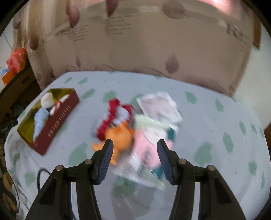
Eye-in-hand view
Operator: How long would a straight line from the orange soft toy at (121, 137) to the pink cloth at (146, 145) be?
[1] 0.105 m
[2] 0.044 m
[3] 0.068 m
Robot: [2] 0.044 m
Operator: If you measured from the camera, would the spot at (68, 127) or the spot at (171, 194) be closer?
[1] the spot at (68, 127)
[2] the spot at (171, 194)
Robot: [2] the spot at (171, 194)
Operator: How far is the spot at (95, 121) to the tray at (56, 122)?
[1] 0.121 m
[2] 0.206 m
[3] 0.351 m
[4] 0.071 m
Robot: [1] 0.121 m
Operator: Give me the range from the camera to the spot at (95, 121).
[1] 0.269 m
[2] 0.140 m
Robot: [1] 0.269 m
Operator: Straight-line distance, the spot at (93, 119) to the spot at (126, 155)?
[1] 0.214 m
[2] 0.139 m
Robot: [2] 0.139 m
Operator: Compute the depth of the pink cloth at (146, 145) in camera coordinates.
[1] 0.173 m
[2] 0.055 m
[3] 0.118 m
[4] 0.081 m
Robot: [1] 0.173 m
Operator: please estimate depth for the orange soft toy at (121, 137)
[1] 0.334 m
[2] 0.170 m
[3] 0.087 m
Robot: [2] 0.170 m
